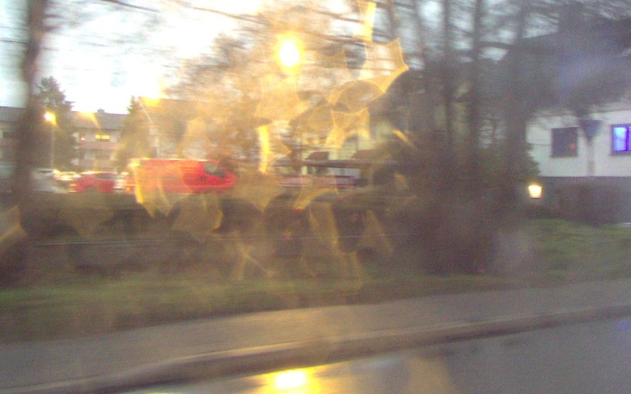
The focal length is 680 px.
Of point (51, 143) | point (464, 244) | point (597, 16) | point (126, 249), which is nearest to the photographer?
point (51, 143)

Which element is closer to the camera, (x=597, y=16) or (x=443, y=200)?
(x=597, y=16)

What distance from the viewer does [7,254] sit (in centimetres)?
849

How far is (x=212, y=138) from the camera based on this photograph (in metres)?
31.6

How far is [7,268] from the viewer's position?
8367mm

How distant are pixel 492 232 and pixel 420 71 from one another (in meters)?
3.77

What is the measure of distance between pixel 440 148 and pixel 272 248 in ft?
13.6

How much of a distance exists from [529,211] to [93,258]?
12.1 meters

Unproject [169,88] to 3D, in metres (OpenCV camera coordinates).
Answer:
(-3.32, -2.37, 15.35)

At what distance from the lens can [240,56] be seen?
52.3 feet

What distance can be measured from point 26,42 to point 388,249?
28.9 ft

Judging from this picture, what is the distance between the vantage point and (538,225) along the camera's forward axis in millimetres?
17195

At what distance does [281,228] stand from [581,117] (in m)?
9.28

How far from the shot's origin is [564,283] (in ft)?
32.0

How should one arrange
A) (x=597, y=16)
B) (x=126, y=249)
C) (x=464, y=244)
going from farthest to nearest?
1. (x=464, y=244)
2. (x=126, y=249)
3. (x=597, y=16)

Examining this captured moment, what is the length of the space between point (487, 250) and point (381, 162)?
27968mm

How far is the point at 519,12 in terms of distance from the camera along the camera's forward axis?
935cm

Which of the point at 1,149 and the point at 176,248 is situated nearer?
the point at 1,149

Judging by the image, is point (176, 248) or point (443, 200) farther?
point (443, 200)

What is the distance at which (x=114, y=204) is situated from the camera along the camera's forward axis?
1375cm

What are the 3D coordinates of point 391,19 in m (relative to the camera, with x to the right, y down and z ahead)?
(1.51, -3.39, 13.51)

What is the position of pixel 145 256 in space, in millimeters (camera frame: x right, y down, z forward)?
(-3269, 1099, 13117)

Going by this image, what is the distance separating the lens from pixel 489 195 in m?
14.3
